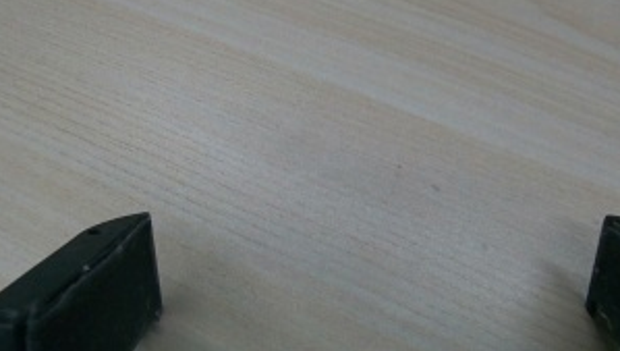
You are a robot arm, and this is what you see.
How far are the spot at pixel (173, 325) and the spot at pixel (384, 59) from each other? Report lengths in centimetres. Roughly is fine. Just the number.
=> 9
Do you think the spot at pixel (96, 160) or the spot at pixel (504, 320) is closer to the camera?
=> spot at pixel (504, 320)
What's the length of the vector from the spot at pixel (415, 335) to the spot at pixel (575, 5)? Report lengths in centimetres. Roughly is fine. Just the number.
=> 12
